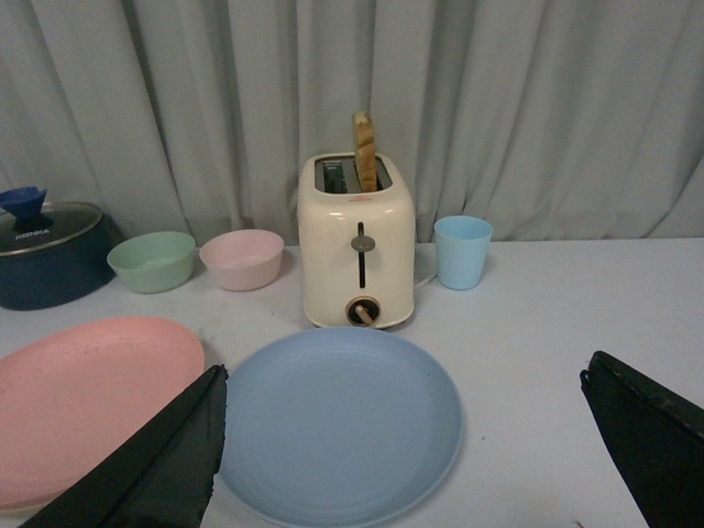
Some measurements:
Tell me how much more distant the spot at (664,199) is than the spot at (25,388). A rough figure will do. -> Approx. 9 inches
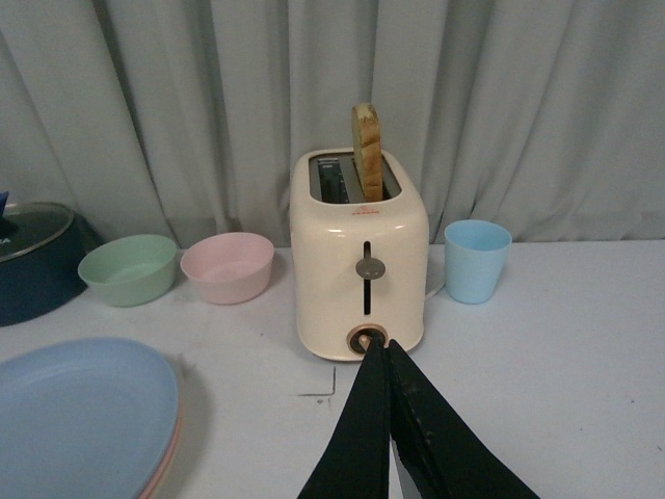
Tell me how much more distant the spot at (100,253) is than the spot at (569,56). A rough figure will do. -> Approx. 4 inches
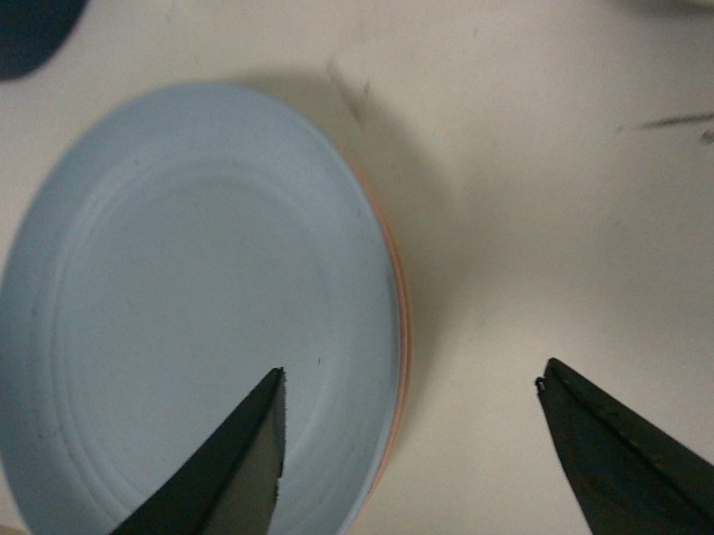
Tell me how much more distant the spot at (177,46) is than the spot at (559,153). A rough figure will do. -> Approx. 3 inches
